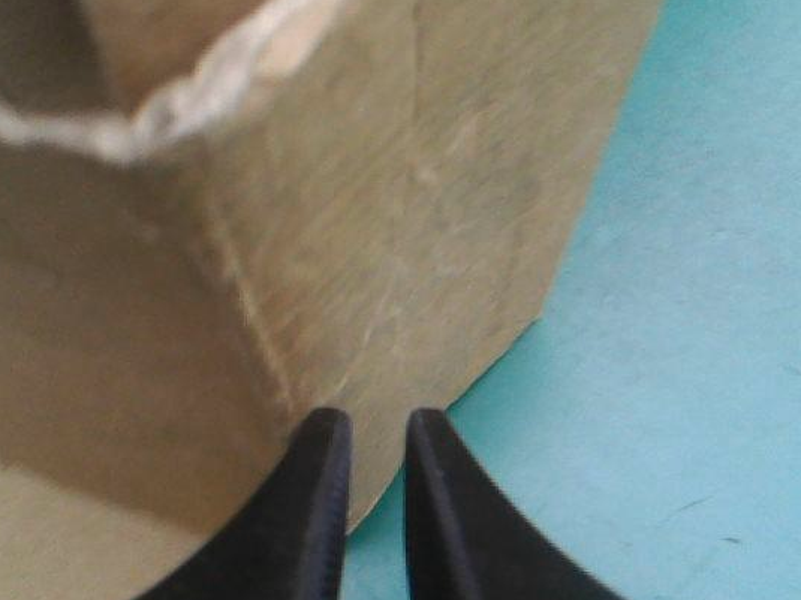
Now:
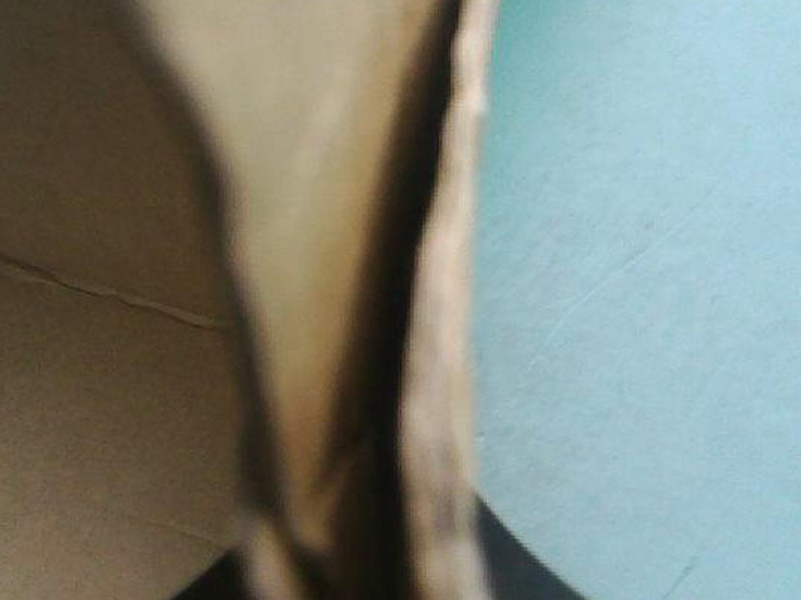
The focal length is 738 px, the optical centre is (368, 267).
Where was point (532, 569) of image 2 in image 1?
on the gripper
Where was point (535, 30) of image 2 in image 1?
out of view
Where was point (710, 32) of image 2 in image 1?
out of view
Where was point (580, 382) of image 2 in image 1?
out of view
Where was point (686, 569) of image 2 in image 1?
out of view
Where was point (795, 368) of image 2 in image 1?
out of view
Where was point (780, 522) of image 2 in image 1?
out of view
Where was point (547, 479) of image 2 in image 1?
[778, 275]
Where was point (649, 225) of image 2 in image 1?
out of view
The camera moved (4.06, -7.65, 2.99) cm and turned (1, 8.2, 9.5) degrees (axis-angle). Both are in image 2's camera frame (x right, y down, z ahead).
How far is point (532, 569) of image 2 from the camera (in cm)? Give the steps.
Same point in image 1: it moves with the camera, so can't triangulate
Depth by eye ≈ 7.4 cm
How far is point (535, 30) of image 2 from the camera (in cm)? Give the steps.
Same point in image 1: out of view, so can't triangulate
Depth by eye ≈ 28.5 cm
